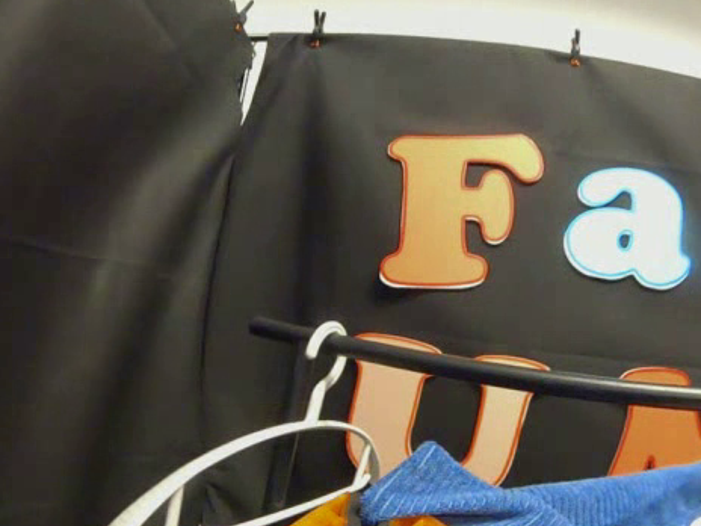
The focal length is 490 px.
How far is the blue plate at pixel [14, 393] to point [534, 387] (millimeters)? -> Blue plate not visible.
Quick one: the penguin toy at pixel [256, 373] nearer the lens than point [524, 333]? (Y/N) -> No penguin toy in this image.
How far back from the lens is point [547, 392] (millimeters)? -> 280 millimeters.
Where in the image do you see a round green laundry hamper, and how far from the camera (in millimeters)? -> Not visible.
Where in the image do you see the black rail, and how far from the camera (in millimeters)? -> [615, 390], 255 millimeters
